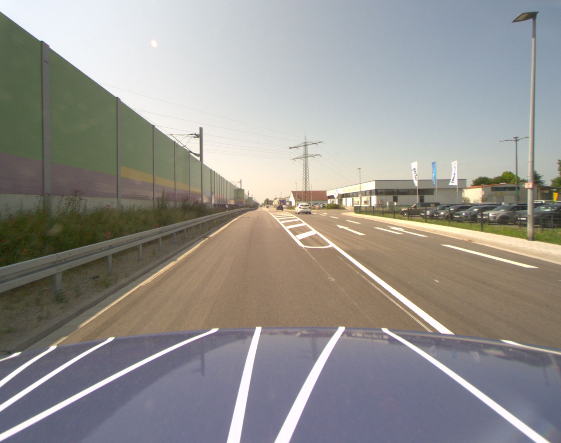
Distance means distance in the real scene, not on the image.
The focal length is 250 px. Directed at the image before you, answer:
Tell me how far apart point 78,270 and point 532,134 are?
1419cm

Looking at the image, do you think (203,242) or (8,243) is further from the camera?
(203,242)

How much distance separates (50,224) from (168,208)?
8.12 m

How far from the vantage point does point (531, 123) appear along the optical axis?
31.1ft

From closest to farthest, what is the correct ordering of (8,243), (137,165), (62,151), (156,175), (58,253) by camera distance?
(8,243) → (58,253) → (62,151) → (137,165) → (156,175)

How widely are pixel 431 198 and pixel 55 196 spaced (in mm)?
70343

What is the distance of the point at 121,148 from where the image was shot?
1054cm

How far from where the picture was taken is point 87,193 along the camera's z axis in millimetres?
8442

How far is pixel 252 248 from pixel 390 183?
59448mm

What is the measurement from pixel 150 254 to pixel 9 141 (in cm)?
468

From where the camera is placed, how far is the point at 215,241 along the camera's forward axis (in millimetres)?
10406

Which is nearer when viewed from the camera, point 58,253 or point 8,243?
point 8,243

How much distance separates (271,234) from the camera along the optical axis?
44.6ft

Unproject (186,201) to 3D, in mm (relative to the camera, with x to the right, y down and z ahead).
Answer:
(-7043, -1485, 17702)

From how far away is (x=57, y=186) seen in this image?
7139mm

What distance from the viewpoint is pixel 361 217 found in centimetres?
2762

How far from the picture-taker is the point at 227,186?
45.1m

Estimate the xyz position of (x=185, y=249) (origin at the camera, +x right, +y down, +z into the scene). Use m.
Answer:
(-3.39, 0.99, 8.52)

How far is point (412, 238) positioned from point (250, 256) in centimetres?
882

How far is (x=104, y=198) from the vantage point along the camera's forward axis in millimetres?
9462

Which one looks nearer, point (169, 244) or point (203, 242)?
point (169, 244)

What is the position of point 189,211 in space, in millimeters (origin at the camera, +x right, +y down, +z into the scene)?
(-7038, -789, 18164)

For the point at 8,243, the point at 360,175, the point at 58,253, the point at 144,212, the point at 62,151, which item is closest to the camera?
the point at 8,243
